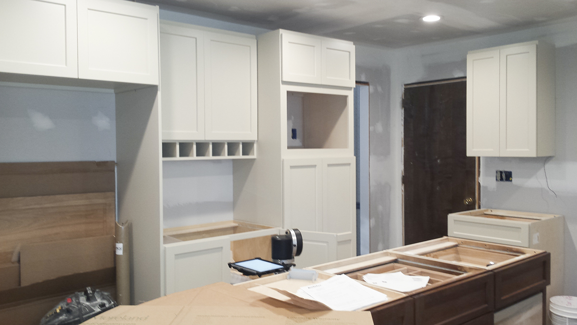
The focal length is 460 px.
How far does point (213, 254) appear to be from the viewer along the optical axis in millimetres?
3156

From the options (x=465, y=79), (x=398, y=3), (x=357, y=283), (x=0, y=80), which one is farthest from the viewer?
(x=465, y=79)

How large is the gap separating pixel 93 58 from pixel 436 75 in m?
3.47

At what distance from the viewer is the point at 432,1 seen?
327 centimetres

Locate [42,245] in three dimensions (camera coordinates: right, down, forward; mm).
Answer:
(-1528, 516, 2836)

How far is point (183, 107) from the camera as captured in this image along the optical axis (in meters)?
3.20

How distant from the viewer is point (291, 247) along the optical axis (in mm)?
2225

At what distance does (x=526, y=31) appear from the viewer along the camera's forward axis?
13.7 feet

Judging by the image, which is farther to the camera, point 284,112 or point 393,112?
point 393,112

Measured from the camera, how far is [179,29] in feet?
10.3

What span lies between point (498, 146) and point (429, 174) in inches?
39.2

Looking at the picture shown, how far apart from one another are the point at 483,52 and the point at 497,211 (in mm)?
1466

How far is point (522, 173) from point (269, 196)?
7.85 ft

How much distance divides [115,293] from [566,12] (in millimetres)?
4047

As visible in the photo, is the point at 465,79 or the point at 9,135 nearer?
the point at 9,135

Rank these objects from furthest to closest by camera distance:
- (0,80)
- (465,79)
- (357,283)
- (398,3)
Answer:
(465,79)
(398,3)
(0,80)
(357,283)

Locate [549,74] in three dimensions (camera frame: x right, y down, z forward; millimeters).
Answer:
(2229, -748, 3910)

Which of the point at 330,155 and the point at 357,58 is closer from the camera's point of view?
the point at 330,155

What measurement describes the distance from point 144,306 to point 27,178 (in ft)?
6.10

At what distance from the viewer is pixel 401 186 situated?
516 centimetres

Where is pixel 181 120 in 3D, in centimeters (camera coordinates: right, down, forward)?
(-74, -29, 320)

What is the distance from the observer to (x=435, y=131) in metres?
4.84

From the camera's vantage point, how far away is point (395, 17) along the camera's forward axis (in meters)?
3.72
